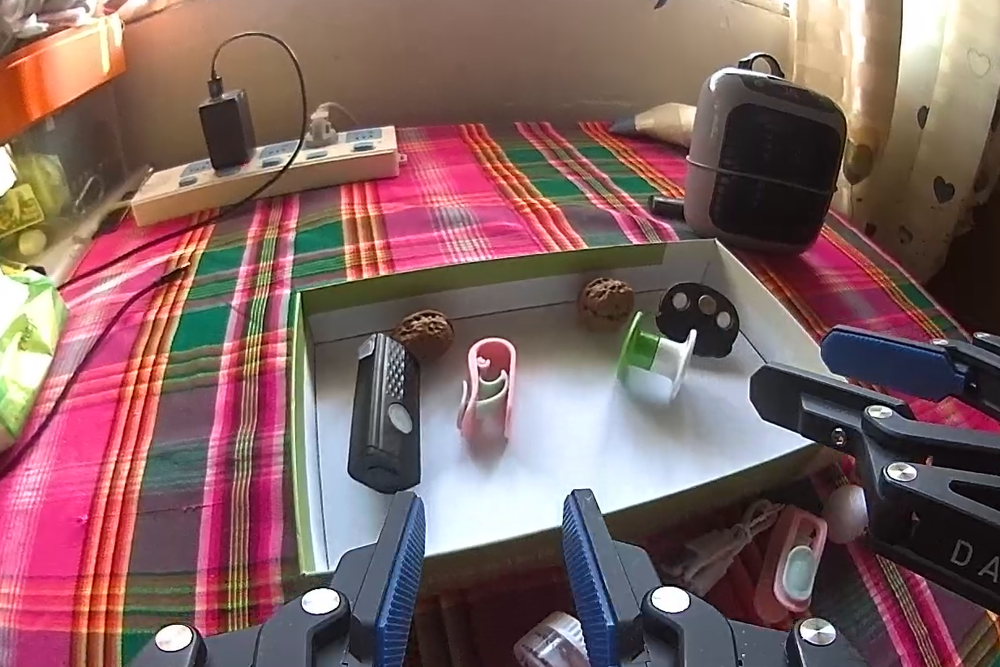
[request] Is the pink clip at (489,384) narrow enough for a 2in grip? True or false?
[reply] True
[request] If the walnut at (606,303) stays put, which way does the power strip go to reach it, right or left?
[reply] Right
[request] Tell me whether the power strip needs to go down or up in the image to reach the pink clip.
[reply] Down
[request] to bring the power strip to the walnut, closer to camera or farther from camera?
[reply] Closer
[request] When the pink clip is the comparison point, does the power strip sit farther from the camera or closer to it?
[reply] Farther
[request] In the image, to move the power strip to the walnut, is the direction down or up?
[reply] Down
